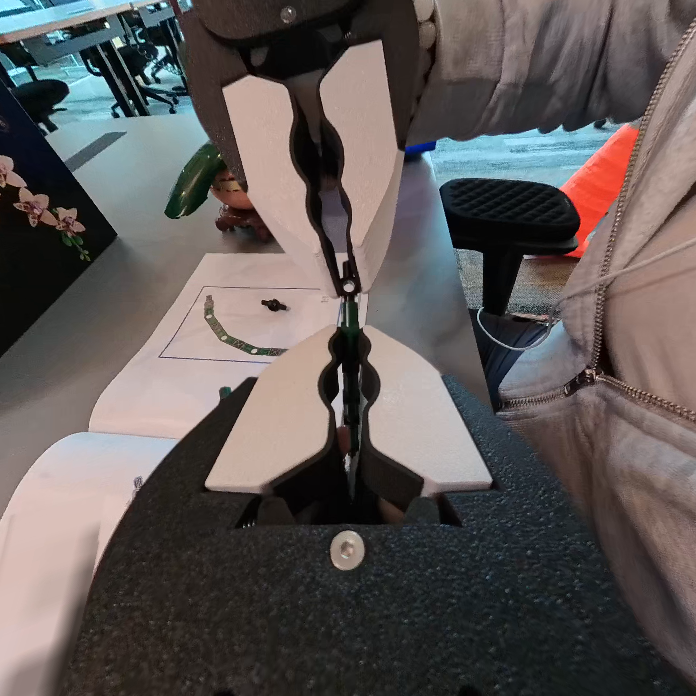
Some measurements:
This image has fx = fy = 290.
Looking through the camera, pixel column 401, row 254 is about 284 millimeters away.
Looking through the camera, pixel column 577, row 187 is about 1114 millimeters away.
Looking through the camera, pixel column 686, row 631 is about 110 millimeters away.
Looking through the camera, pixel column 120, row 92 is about 2375 millimeters away.
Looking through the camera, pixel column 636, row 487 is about 119 millimeters away.
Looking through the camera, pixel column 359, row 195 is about 113 millimeters away.
